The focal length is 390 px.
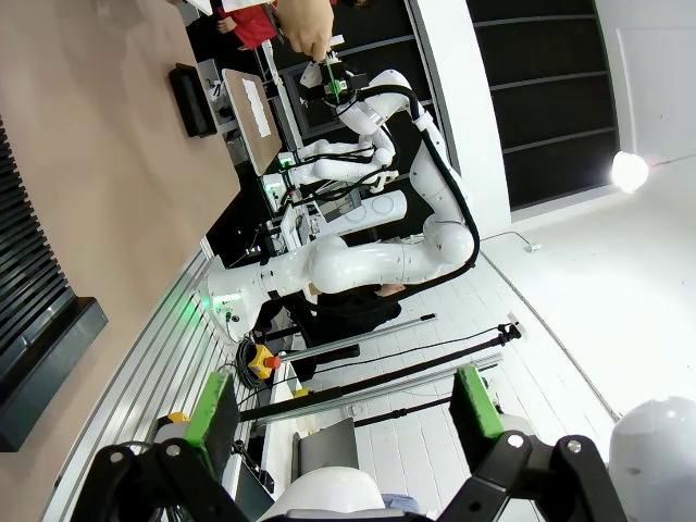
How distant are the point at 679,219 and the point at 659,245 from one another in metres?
0.81

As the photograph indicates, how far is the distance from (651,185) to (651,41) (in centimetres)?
212.2

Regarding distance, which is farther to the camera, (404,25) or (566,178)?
(566,178)

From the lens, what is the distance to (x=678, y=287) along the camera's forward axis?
3063 millimetres

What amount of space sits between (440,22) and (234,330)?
4.43 meters

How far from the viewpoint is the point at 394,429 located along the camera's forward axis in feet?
10.11

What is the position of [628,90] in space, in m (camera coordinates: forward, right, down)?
(4.178, 3.997, -2.508)

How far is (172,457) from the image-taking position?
9.0 cm

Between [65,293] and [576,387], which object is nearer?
[65,293]

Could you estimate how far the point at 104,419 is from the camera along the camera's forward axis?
0.50 metres

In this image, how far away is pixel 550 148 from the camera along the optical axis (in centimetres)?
492.4

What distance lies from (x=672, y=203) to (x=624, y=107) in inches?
61.62

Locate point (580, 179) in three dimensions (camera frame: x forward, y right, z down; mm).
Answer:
(5143, 3525, -1317)

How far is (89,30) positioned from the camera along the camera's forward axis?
434mm

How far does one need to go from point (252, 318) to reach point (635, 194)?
20.064 feet

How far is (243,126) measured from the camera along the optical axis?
6.058ft

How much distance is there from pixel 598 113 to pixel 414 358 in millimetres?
4505

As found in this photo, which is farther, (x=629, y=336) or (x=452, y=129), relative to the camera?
(x=452, y=129)

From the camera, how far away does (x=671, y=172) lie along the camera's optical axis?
3.95 meters

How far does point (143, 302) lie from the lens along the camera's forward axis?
0.48 m

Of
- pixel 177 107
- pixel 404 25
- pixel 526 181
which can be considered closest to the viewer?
pixel 177 107

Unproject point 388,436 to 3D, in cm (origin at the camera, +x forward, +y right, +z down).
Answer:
(303.2, 34.2, 139.8)

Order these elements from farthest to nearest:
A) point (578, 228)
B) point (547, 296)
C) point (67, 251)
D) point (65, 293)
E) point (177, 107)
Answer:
point (578, 228) > point (547, 296) > point (177, 107) > point (67, 251) > point (65, 293)
